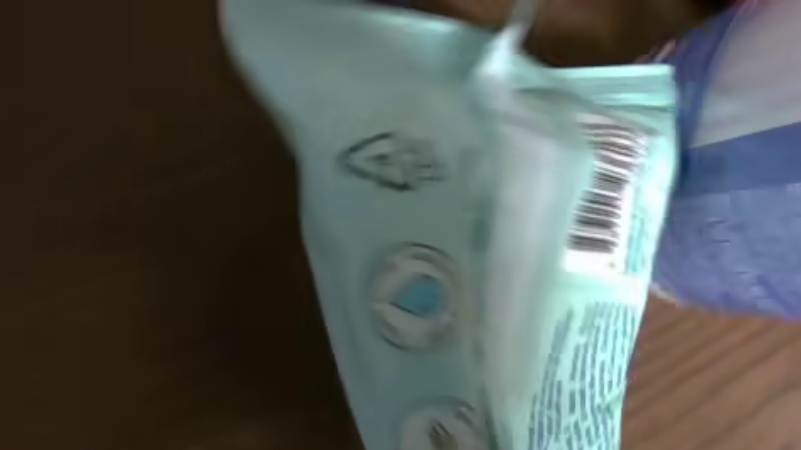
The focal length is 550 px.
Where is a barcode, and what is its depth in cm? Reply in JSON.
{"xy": [599, 228], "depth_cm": 11.1}
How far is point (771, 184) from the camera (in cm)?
9.8
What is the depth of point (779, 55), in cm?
9.4
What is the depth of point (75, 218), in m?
0.10
